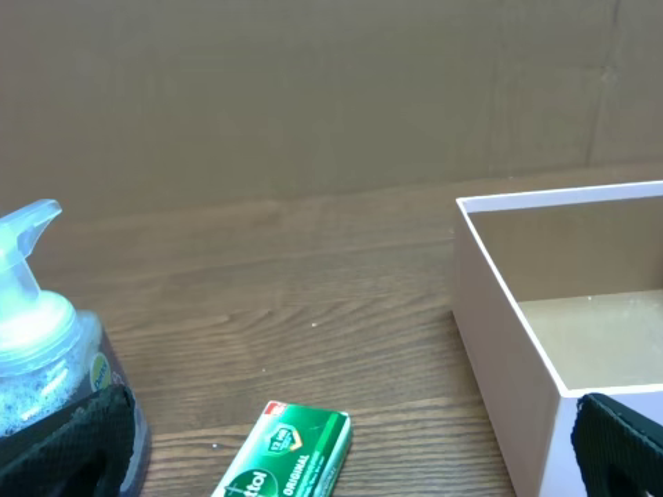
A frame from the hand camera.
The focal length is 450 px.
- Does moving the spray bottle at <42, 349> rightward, as the camera sees it, eat into the gap between it and the green packet at <287, 463>?
- yes
- If the spray bottle at <42, 349> were pushed sideways toward the image's middle, would it go right or left?
- right
